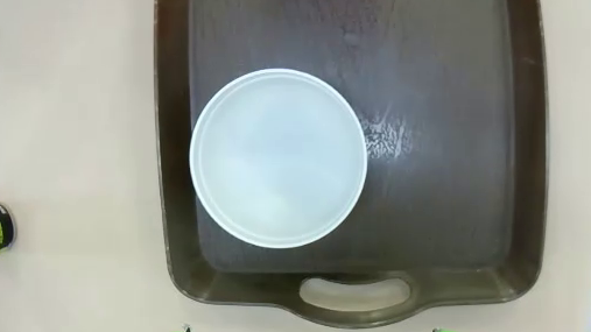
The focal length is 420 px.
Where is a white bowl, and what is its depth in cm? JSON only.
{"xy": [276, 145], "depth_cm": 30.3}
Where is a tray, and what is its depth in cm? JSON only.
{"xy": [427, 39], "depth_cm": 28.6}
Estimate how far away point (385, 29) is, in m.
0.287
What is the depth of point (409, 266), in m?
0.324
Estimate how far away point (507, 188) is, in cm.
30.4
